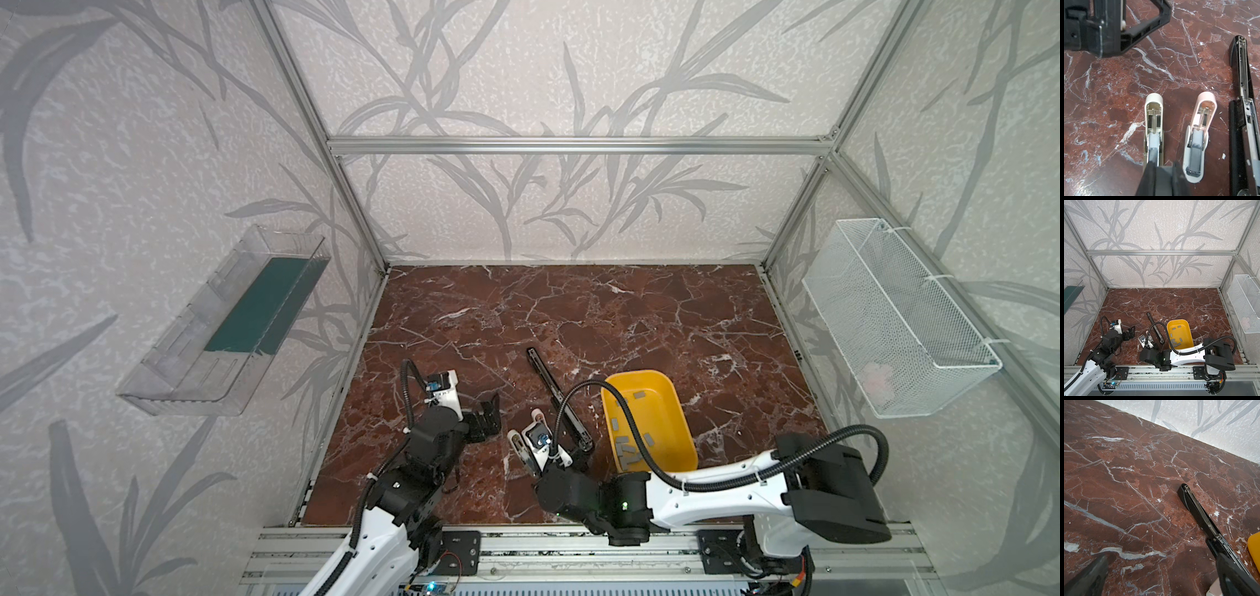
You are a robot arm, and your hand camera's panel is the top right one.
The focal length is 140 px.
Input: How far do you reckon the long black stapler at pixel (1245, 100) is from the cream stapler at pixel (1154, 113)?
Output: roughly 14.5 cm
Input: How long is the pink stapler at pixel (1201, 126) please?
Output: roughly 11.2 cm
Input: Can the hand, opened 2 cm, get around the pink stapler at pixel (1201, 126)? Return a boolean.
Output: false
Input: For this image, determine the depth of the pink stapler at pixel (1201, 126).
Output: roughly 19.5 cm
